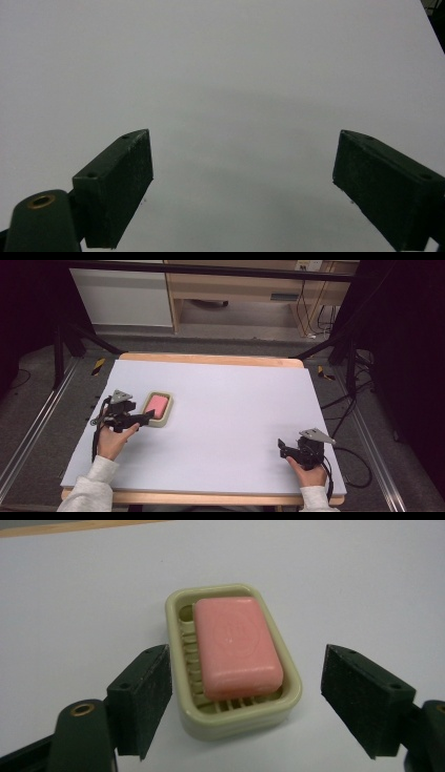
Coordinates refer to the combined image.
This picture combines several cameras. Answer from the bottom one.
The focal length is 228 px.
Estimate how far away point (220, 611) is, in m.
0.17
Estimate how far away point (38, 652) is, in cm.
18.8
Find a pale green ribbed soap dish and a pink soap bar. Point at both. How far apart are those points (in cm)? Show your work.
Pale green ribbed soap dish: at (179, 608), depth ≈ 19.7 cm
Pink soap bar: at (235, 644), depth ≈ 15.2 cm
Offset in the image plane ≈ 5.5 cm
Depth offset = 19.7 − 15.2 = 4.5 cm
Straight-line distance = √(offset in the image plane² + depth offset²) = √(5.5² + 4.5²) = 7.1 cm
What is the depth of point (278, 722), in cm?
16.8
